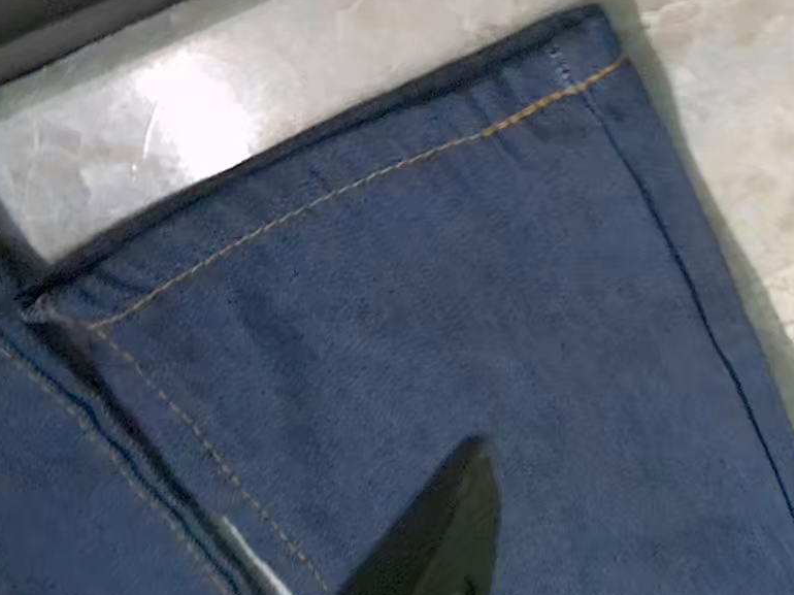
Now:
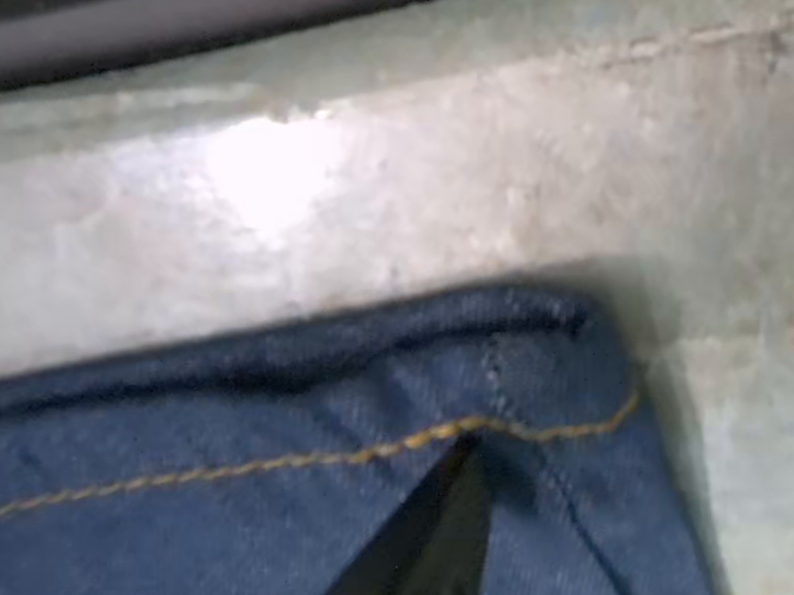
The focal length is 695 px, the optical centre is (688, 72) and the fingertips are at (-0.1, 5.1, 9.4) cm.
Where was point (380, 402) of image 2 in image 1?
[498, 92]
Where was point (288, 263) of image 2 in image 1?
[462, 8]
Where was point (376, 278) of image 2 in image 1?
[507, 6]
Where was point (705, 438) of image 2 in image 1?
[688, 62]
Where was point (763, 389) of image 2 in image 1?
[711, 24]
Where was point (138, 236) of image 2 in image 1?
[382, 9]
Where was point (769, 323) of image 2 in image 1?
out of view
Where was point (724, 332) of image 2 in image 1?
out of view
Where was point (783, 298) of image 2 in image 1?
out of view
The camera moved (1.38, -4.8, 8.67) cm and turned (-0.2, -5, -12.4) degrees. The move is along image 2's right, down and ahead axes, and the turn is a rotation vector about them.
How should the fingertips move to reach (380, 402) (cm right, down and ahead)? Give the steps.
Same point in image 1: (498, 92)
Lens distortion: small
With the camera's turn undone = (498, 92) rotated by (0.2, 5, 12.4) degrees = (562, 55)
Disparity in y = 55 - 402 = -347 px
Pixels from centre = 55 - 72 = -17 px
Depth = (focal length × move down - pixels from centre × move ahead) / disparity = (695 × (-4.8) - (-17) × 8.67) / (-347) = (-3336 - (-147.39)) / (-347) = -3188.61 / (-347) = 9.2 cm
Right of the camera ≈ -4.1 cm
Down from the camera ≈ 4.1 cm
From the fingertips = (right, down, depth) - fingertips = (-4.1, 4.1, 9.2) - (-0.1, 5.1, 9.4) = (-4.0, -1.0, -0.2) cm
Between the fingers? maybe
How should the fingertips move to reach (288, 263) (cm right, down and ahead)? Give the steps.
Same point in image 1: (462, 8)
Lens distortion: small
With the camera's turn undone = (462, 8) rotated by (0.2, 5, 12.4) degrees = (545, -32)
Disparity in y = -32 - 263 = -295 px
Pixels from centre = -32 - 72 = -104 px
Depth = (focal length × move down - pixels from centre × move ahead) / disparity = (695 × (-4.8) - (-104) × 8.67) / (-295) = (-3336 - (-901.68)) / (-295) = -2434.32 / (-295) = 8.3 cm
Right of the camera ≈ -4.8 cm
Down from the camera ≈ 2.1 cm
From the fingertips = (right, down, depth) - fingertips = (-4.8, 2.1, 8.3) - (-0.1, 5.1, 9.4) = (-4.7, -3.0, -1.1) cm
Between the fingers? no
